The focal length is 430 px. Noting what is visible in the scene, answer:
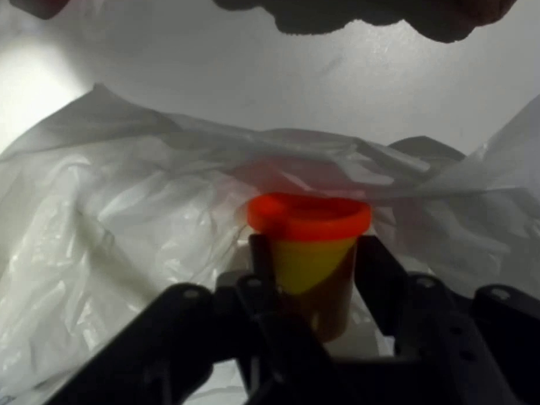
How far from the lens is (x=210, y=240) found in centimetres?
18.6

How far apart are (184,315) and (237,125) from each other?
4.19 inches

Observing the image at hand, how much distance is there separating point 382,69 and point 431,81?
0.023m

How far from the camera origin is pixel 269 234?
162 millimetres

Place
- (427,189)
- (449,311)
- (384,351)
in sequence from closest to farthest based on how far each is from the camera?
(449,311)
(427,189)
(384,351)

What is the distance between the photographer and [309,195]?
17.9 cm

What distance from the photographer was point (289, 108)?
194mm

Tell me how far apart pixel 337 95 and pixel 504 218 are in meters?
0.087

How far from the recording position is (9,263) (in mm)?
181

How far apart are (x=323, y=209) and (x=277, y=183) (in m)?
0.024

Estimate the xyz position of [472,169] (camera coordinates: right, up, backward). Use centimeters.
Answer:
(8.2, 1.4, -18.1)

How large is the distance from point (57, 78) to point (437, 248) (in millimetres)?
183

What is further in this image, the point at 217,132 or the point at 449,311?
the point at 217,132

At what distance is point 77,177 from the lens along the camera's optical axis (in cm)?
18.0

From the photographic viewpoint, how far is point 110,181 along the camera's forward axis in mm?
180

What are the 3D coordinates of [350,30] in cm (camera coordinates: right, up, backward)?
(3.5, 7.5, -19.1)

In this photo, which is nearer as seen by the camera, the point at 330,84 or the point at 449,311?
the point at 449,311

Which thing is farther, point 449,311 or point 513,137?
point 513,137

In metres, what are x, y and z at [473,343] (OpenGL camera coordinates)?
(0.044, -0.030, -0.095)

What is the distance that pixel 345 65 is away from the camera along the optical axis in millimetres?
193

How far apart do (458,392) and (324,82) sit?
5.72 inches

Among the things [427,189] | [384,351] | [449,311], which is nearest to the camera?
[449,311]

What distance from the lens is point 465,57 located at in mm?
198
